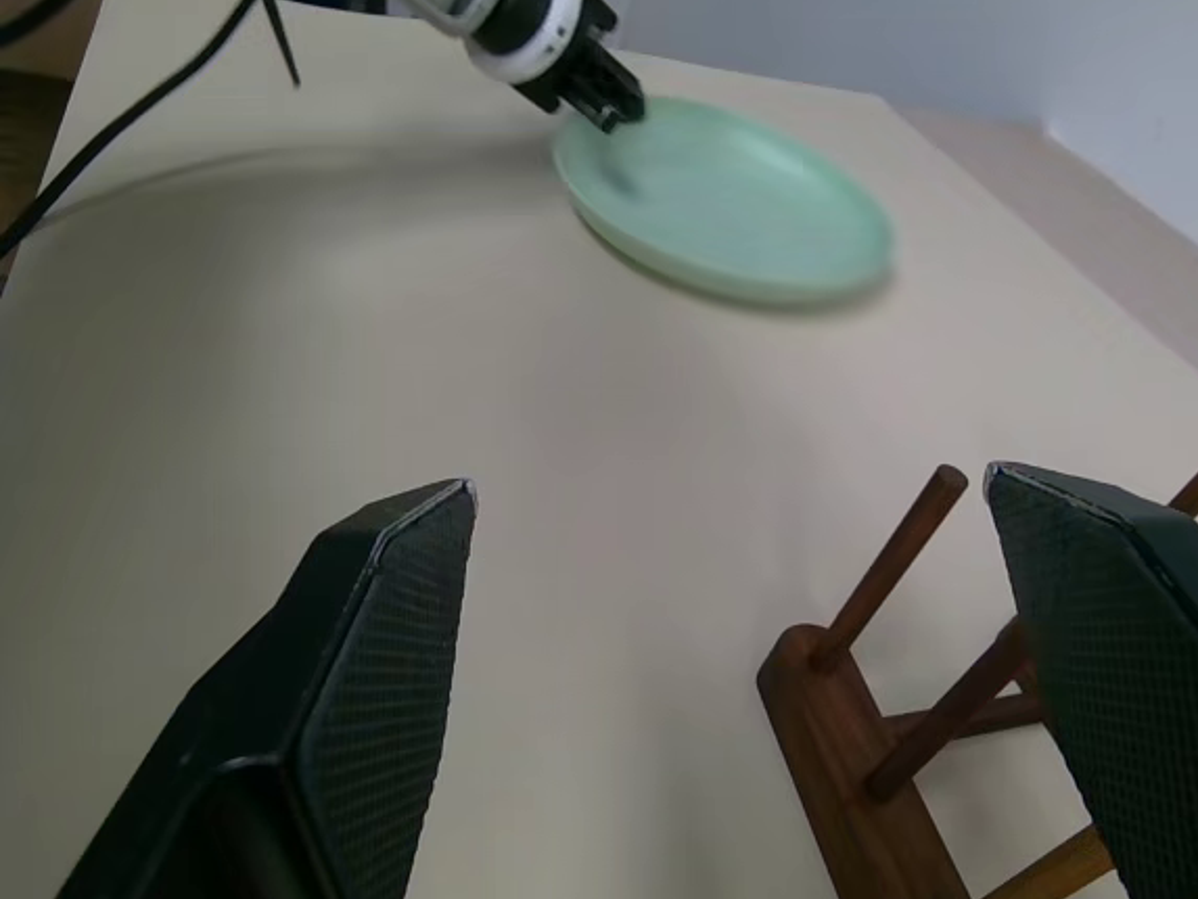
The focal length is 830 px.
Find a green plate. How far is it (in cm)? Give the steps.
Pixel: (764, 208)
Endpoints: (555, 147), (888, 259)
Apparent size = √((888 − 555)² + (259 − 147)²) = 351 px
True size ≈ 19.1 cm
Distance = focal length × true size / apparent size = 830 × 19.1 / 351 = 45.2 cm
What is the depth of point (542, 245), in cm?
39.3
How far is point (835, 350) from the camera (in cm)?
39.5
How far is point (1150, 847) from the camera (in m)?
0.070
